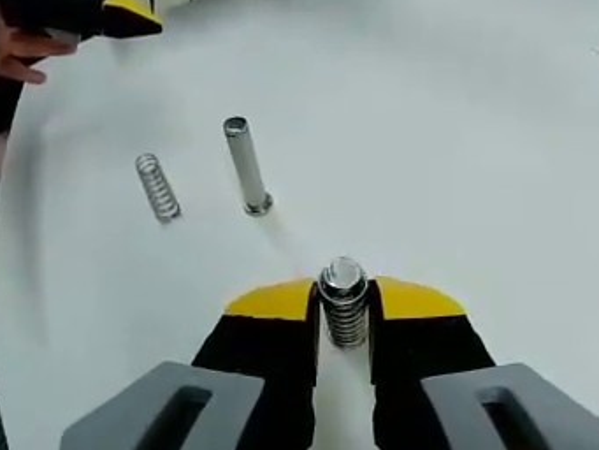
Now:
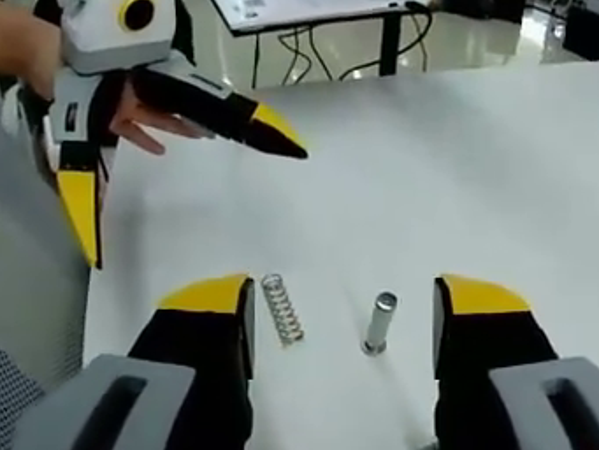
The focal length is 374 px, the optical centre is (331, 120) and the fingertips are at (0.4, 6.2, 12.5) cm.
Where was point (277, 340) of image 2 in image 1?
[154, 221]
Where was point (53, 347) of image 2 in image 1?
out of view
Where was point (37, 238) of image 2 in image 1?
out of view
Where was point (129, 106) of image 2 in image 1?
[3, 39]
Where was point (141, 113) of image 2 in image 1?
[16, 43]
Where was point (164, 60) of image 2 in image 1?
out of view
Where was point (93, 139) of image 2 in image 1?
out of view
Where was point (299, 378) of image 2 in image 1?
[176, 252]
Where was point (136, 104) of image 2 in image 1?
[9, 34]
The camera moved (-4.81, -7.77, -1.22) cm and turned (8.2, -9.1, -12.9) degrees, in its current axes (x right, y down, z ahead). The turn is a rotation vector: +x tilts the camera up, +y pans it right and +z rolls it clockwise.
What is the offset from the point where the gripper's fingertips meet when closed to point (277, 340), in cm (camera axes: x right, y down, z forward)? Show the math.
Same point in image 1: (154, 221)
Lens distortion: too large to triangulate
Depth by eye ≈ 21.1 cm
Right of the camera ≈ -3.5 cm
Down from the camera ≈ 14.4 cm
Offset = (right, down, depth) - fingertips = (-3.5, 14.4, 21.1) - (0.4, 6.2, 12.5) = (-3.9, 8.2, 8.6) cm
Is that point where the fingertips would close? no
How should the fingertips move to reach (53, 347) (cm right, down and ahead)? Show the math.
Same point in image 1: out of view, so can't triangulate
Depth by eye ≈ 16.5 cm
Right of the camera ≈ -19.0 cm
Down from the camera ≈ 15.6 cm
Offset = (right, down, depth) - fingertips = (-19.0, 15.6, 16.5) - (0.4, 6.2, 12.5) = (-19.4, 9.4, 4.0) cm
Is that point where the fingertips would close? no
